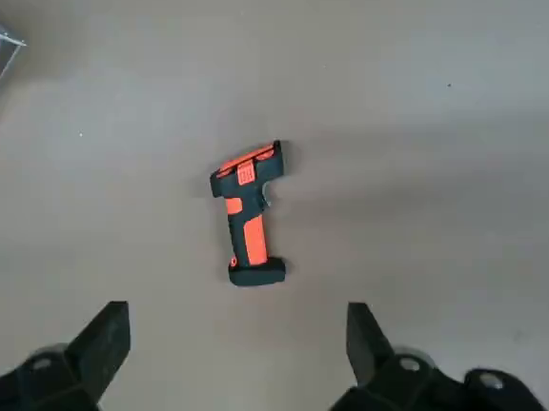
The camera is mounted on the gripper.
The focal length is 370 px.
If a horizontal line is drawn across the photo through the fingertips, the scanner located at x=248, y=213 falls above it.
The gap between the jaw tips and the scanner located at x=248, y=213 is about 340 mm.
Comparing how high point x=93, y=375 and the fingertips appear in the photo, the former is lower.
